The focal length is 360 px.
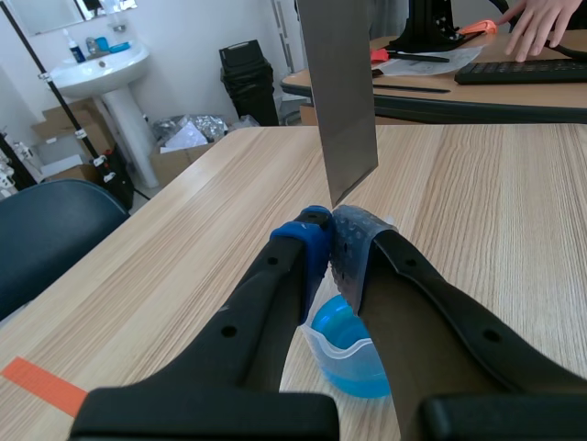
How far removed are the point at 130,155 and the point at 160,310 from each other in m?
2.29

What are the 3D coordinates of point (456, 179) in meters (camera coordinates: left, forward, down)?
(-0.197, 0.445, -0.058)

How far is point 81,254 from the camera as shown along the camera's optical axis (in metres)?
0.53

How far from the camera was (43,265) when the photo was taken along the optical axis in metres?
0.50

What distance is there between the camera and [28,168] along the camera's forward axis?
1632 millimetres

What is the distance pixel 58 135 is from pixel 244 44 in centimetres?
124.6

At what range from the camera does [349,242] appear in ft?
0.37

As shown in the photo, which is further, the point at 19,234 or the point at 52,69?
the point at 52,69

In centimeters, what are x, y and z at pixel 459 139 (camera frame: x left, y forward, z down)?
(-23.6, 52.2, -12.8)

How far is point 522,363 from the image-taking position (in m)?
0.06

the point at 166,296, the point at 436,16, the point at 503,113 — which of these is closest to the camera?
the point at 166,296

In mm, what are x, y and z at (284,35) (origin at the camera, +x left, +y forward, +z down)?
(80, 2395, -1279)

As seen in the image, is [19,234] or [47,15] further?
[47,15]

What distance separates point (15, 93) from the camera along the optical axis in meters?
2.16

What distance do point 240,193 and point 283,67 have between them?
2280 millimetres

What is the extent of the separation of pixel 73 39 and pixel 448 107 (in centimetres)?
242.9

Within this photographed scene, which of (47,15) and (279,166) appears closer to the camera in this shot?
(279,166)

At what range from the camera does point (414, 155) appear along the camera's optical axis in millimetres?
510

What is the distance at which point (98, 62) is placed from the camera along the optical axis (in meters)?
2.06

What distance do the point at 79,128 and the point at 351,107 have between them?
72.32 inches

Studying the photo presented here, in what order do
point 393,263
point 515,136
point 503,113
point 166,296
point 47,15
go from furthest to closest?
1. point 47,15
2. point 503,113
3. point 515,136
4. point 166,296
5. point 393,263

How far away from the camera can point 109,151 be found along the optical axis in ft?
7.29

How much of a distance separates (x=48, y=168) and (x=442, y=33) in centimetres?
214.4
